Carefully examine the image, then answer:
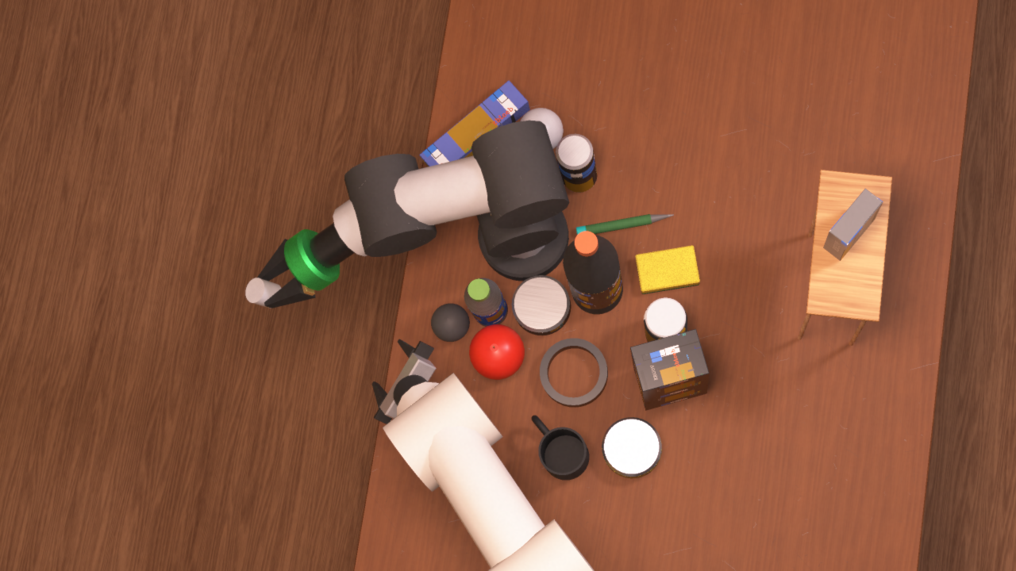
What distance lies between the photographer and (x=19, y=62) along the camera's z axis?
11.061 ft

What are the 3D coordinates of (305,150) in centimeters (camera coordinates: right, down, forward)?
(-39.2, -26.3, 327.3)

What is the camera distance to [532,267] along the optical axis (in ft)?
8.070

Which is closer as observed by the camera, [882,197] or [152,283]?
[882,197]

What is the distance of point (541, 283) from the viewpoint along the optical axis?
2454 mm

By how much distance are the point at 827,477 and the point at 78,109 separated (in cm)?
172.8

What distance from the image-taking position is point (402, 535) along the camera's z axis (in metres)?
2.434

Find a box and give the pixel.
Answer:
(852, 224)

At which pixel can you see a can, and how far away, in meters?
(576,162), 2.383 meters

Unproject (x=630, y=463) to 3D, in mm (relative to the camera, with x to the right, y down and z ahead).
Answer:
(174, 252, 2387)

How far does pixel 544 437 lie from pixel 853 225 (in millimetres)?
551

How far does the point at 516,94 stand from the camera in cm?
251.0

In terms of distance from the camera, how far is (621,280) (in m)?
2.396

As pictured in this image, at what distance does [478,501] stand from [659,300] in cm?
51.1

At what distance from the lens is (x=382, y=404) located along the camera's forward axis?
2236 mm

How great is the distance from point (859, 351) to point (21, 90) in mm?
1813

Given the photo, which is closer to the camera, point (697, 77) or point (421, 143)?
point (697, 77)

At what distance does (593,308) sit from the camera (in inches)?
95.68

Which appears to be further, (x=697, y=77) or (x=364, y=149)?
(x=364, y=149)
